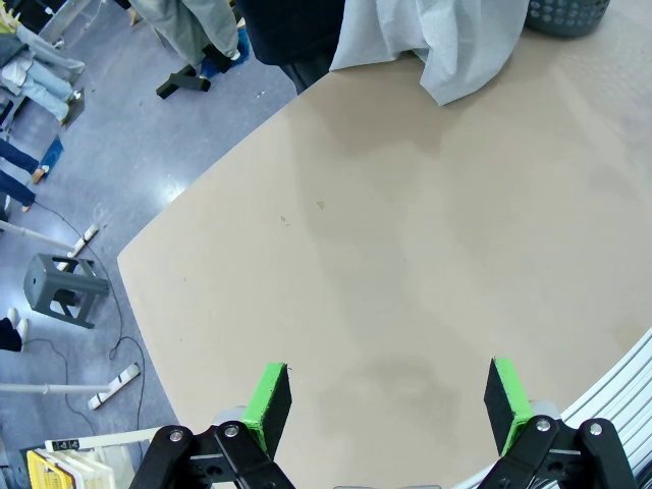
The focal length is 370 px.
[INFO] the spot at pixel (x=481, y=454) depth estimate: 36.1 cm
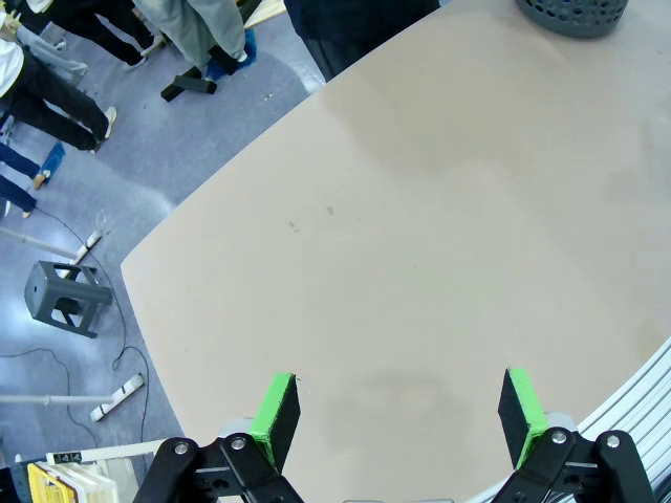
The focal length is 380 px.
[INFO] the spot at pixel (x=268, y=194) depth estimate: 54.1 cm
